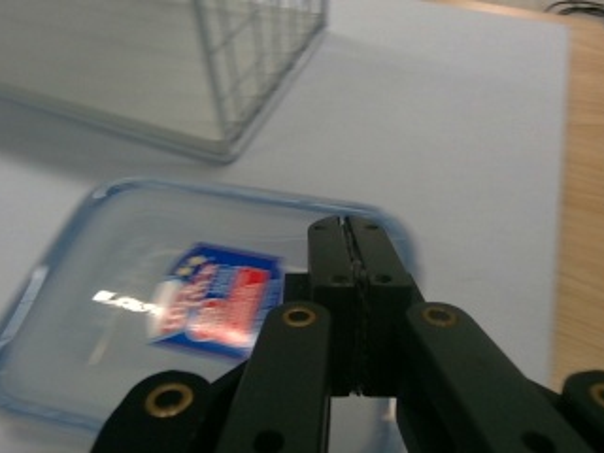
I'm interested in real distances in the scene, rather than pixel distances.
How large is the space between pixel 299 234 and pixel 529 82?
196 millimetres

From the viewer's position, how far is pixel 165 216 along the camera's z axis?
21.5cm

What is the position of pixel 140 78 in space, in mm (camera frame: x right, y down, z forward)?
(-103, -95, 262)

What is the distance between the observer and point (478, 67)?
0.281 m

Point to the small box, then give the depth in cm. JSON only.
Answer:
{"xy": [191, 302], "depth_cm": 18.5}

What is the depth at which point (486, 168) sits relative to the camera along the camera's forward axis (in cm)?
22.7

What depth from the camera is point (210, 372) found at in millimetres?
166

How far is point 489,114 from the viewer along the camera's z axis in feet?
0.833

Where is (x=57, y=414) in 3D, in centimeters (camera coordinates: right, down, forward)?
(-9.6, 7.4, 16.1)

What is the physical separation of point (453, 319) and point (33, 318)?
0.188 metres

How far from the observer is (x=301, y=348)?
0.212ft

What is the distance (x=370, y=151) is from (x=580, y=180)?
12.0cm

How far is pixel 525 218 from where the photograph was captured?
20.9cm

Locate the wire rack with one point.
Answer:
(257,57)

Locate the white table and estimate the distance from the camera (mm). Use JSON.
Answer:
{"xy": [474, 121], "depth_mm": 249}

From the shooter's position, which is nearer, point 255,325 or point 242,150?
point 255,325

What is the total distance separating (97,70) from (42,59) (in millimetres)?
44

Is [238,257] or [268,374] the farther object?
[238,257]

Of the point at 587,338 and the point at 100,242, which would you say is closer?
the point at 587,338

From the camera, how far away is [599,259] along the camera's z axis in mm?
200
